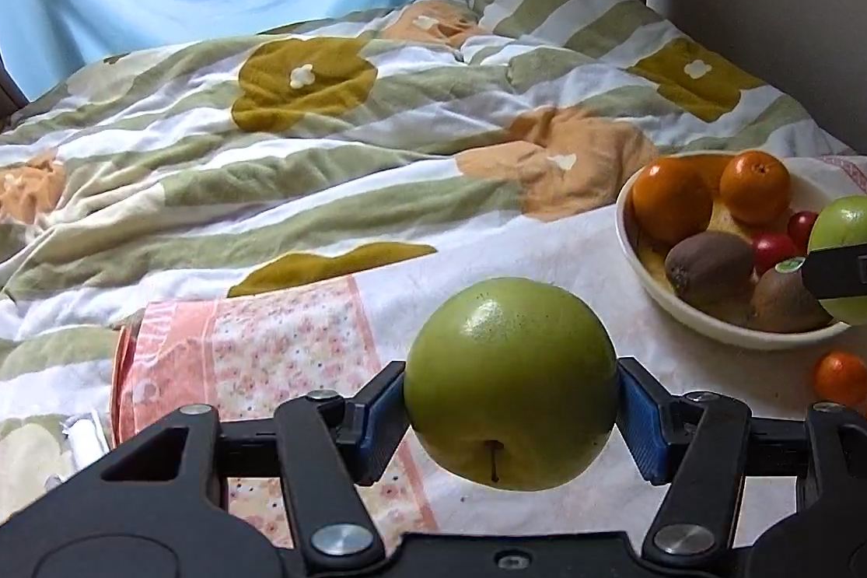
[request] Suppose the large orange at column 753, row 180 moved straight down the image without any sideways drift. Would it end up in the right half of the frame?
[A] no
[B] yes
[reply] [B] yes
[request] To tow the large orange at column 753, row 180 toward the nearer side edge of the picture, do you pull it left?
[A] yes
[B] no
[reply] [B] no
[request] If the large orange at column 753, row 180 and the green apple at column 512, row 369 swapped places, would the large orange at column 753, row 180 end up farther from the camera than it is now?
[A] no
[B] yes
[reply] [A] no
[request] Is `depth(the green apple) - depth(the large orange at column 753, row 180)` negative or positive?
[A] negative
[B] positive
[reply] [A] negative
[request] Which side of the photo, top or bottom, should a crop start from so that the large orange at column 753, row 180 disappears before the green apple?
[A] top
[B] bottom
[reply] [A] top
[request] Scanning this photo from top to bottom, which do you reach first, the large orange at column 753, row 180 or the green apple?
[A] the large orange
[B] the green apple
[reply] [A] the large orange
